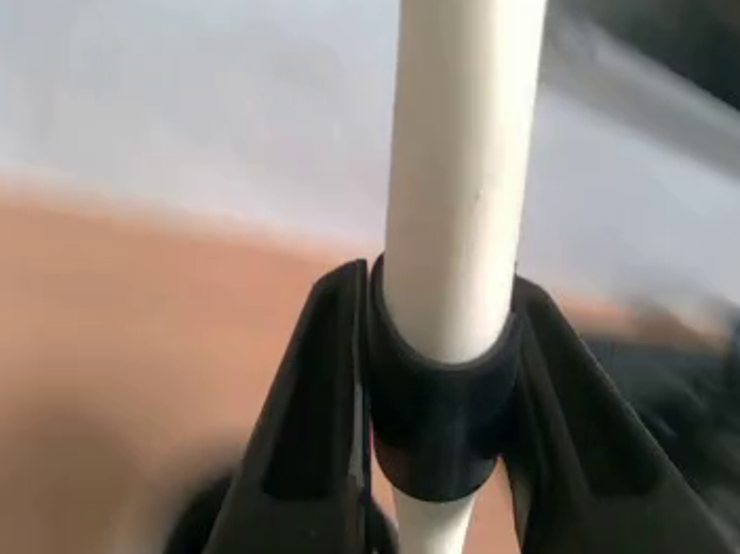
Who is nearer to the camera, point (x=45, y=485) or point (x=559, y=177)? Answer in a sentence.
Between point (x=559, y=177) and point (x=45, y=485), the nearer to the camera turns out to be point (x=45, y=485).
Would point (x=76, y=350) be farther from the viewpoint than point (x=190, y=306)?
No
What's the length of the vector from point (x=62, y=192) to point (x=190, y=306)? Report lengths in inches. Answer in a sentence.
The 3D distance between point (x=62, y=192) and point (x=190, y=306) comes to 6.6 inches.
How far back from the lens is point (x=60, y=437)? Report lengths in inches. Answer in a sentence.
The z-distance from the camera to point (x=60, y=437) is 20.9 inches.
For this image, determine the depth of point (x=70, y=428). Report lengths in inches. Answer in a sentence.
From where the picture was taken, point (x=70, y=428) is about 21.3 inches away.
Give the depth of point (x=62, y=192) relative to the camera. Report lengths in inches. Answer in a sentence.
The picture puts point (x=62, y=192) at a depth of 27.4 inches.
I'm wondering how far point (x=76, y=350) is from point (x=60, y=437). Report lengths in inches. Answer in a sentence.
The distance from point (x=60, y=437) to point (x=76, y=350) is 3.7 inches.
